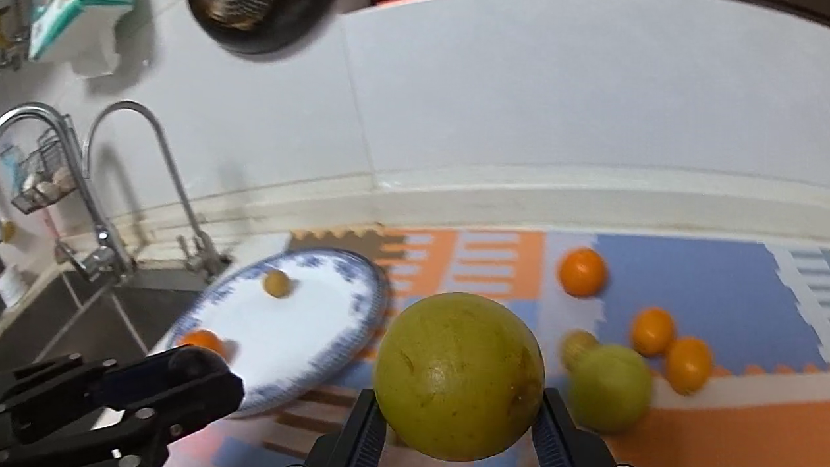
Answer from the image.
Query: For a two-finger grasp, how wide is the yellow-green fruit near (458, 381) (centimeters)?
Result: 4.4 cm
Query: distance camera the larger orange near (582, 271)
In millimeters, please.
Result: 301 mm
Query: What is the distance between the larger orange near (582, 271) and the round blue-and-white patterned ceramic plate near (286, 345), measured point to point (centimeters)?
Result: 24.3 cm
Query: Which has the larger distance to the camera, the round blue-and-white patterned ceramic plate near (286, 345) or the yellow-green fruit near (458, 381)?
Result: The round blue-and-white patterned ceramic plate
